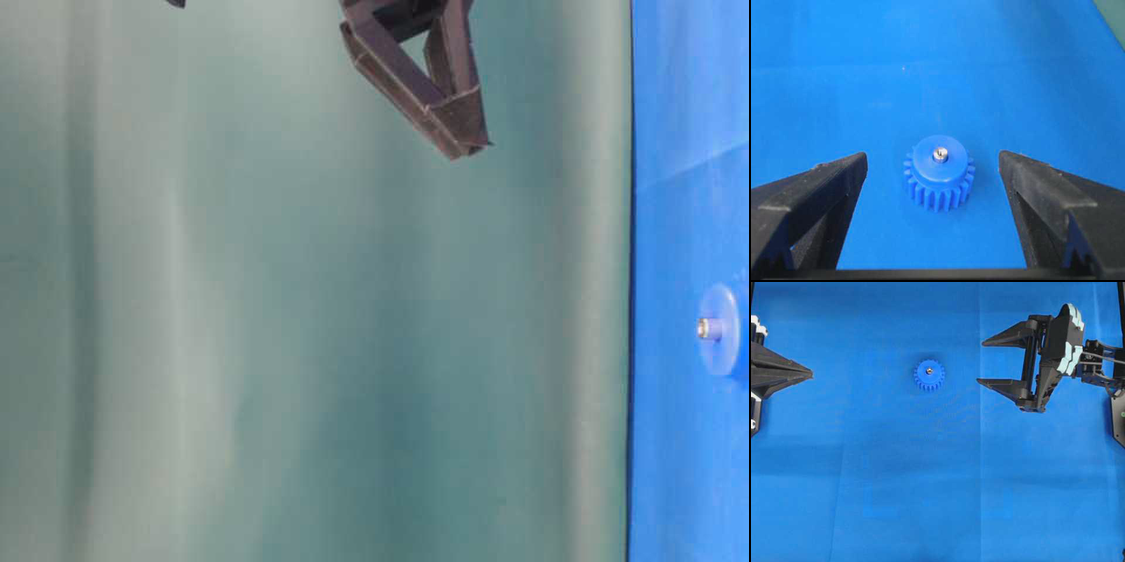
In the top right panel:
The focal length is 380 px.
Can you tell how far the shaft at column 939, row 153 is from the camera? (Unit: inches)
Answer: 13.0in.
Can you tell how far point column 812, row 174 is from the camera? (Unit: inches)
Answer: 4.7in.
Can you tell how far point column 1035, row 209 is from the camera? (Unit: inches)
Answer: 4.5in.
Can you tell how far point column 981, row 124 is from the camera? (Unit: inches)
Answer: 16.1in.
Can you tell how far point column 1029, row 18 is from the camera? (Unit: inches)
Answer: 20.6in.
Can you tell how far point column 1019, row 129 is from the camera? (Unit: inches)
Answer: 16.1in.
